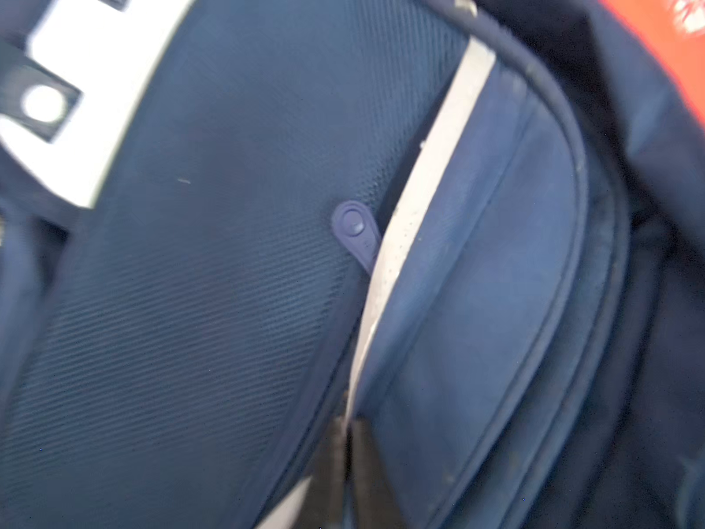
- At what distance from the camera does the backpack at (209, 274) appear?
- 10.1 cm
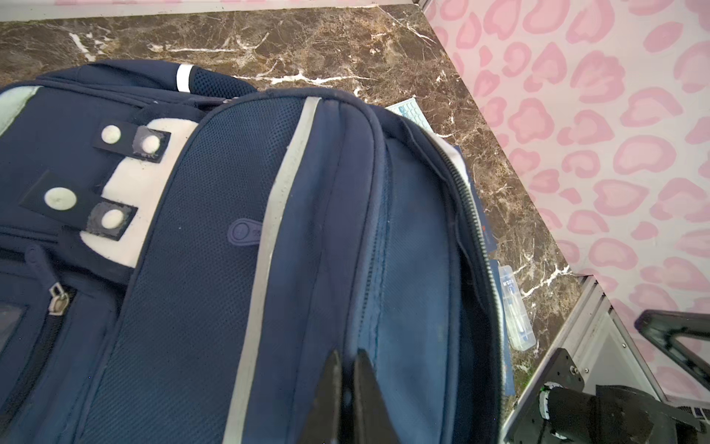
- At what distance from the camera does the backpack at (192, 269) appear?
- 13.8 cm
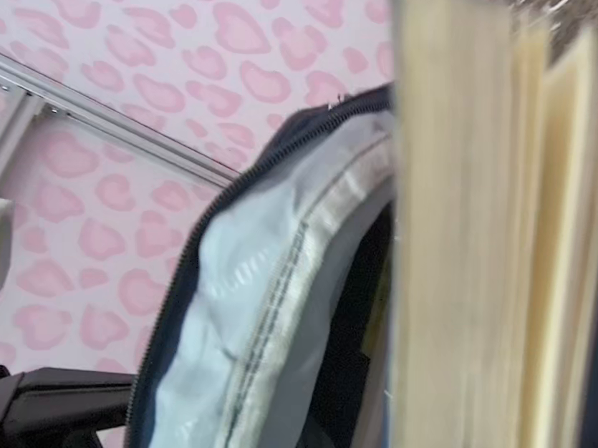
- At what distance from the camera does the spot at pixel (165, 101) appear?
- 87.5 cm
